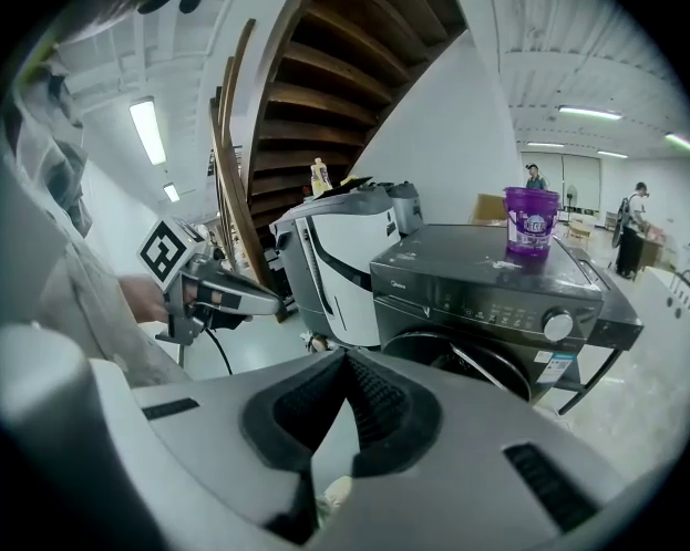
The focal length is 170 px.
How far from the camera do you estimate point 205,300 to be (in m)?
0.17

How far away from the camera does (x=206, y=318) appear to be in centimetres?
18.8

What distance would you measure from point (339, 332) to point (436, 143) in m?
1.84

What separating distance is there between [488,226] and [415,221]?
0.82 metres

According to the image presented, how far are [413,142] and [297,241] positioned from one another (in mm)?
1539

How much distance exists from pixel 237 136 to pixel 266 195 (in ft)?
2.32

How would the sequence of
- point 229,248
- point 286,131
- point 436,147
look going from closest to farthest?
point 286,131
point 436,147
point 229,248

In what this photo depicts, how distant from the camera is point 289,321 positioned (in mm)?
1773

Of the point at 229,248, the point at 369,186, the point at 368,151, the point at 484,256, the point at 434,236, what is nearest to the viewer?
the point at 484,256

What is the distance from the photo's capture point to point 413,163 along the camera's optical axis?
4.614 ft

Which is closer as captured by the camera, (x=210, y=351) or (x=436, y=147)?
(x=436, y=147)

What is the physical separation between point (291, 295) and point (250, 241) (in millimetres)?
873

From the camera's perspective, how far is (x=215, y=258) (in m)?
0.20

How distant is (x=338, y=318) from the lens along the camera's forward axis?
97.5 centimetres

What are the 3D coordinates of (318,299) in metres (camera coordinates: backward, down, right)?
(-0.993, 0.144, -0.161)

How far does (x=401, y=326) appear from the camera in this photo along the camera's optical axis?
51.8 cm

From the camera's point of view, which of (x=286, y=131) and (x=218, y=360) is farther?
(x=218, y=360)

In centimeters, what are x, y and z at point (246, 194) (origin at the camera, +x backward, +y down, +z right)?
(-133.0, -76.0, -92.3)

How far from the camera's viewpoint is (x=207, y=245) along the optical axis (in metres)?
0.19

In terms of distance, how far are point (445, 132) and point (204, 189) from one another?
4.39m

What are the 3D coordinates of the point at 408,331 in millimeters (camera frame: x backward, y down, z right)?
(-502, 180, 203)

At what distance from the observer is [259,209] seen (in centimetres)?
162.3

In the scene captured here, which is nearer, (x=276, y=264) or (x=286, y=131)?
(x=286, y=131)
